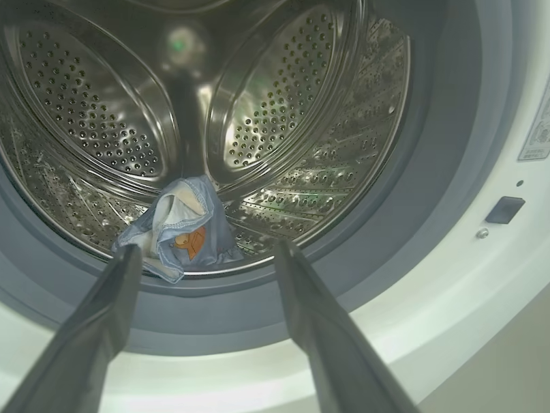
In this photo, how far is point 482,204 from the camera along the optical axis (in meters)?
0.256

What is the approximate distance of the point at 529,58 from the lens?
0.190 meters

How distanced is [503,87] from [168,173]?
454 millimetres

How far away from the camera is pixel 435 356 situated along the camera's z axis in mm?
357

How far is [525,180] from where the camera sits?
252 millimetres

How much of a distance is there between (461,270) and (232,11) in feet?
1.229

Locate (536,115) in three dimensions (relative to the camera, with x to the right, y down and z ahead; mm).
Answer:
(151, -53, 217)

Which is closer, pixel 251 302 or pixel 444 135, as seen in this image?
pixel 444 135

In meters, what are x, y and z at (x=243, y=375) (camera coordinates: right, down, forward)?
(-0.030, 0.157, 0.319)

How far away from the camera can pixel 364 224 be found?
298 millimetres

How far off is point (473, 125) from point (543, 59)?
4.6 centimetres

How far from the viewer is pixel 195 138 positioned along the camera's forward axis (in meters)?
0.514

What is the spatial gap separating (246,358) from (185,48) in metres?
0.376

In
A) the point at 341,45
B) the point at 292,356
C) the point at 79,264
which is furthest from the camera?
the point at 341,45

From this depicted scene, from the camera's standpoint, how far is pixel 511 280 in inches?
11.76

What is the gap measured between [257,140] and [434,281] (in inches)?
13.39

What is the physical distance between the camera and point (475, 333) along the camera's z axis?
1.142 feet

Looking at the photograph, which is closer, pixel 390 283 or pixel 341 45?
pixel 390 283

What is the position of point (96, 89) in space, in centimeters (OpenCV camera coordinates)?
(-24.3, -16.0, 42.2)

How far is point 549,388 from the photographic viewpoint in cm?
78.6

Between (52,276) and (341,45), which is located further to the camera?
(341,45)

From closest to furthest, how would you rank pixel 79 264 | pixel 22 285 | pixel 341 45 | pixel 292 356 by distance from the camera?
1. pixel 22 285
2. pixel 79 264
3. pixel 292 356
4. pixel 341 45

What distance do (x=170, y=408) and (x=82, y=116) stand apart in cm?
38.6
